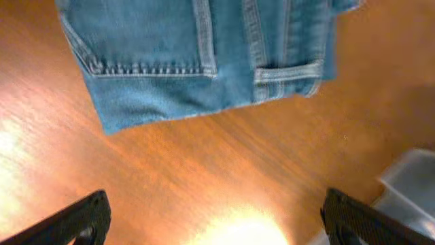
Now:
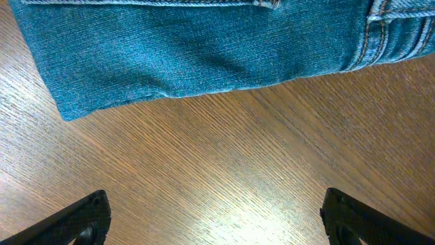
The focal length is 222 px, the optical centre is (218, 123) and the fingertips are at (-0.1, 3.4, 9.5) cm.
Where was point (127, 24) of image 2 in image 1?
[143, 85]
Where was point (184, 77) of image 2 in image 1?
[172, 109]
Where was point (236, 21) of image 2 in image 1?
[196, 82]
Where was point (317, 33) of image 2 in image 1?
[235, 87]
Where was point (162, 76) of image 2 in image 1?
[161, 109]
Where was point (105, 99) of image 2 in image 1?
[130, 121]
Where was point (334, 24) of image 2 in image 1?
[244, 82]
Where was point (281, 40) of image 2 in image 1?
[219, 90]
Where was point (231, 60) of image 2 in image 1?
[195, 100]
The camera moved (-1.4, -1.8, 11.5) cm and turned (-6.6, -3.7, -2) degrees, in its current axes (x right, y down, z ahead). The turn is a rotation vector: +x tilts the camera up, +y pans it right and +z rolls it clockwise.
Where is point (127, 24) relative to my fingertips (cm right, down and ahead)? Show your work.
Match in image 1: (143, 85)
Lens distortion: small
With the camera's turn undone = (143, 85) rotated by (6.6, 3.7, 2) degrees = (159, 57)
Shift in y = 57 - 24 = 33 px
Pixels from centre = 57 - 123 = -66 px
Depth = (focal length * move down - pixels from centre * move ahead) / shift = (222 * (-1.8) - (-66) * 11.5) / 33 = (-399.6 - (-759)) / 33 = 359.4 / 33 = 10.9 cm
Right of the camera = (x - centre x) * depth / focal length = (127 - 218) * 10.9 / 222 = -4.5 cm
Down from the camera = (y - centre y) * depth / focal length = (24 - 123) * 10.9 / 222 = -4.9 cm
Offset = (right, down, depth) - fingertips = (-4.5, -4.9, 10.9) - (-0.1, 3.4, 9.5) = (-4.4, -8.3, 1.4) cm
Between the fingers? no
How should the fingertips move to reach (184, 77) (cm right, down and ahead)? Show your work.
Match in image 1: (172, 109)
Lens distortion: small
With the camera's turn undone = (172, 109) rotated by (6.6, 3.7, 2) degrees = (187, 82)
Shift in y = 82 - 77 = 5 px, too small to triangulate
Estimated depth ~ 11.7 cm
Right of the camera = (x - centre x) * depth / focal length = (184 - 218) * 11.7 / 222 = -1.8 cm
Down from the camera = (y - centre y) * depth / focal length = (77 - 123) * 11.7 / 222 = -2.4 cm
Offset = (right, down, depth) - fingertips = (-1.8, -2.4, 11.7) - (-0.1, 3.4, 9.5) = (-1.7, -5.8, 2.2) cm
Between the fingers? no
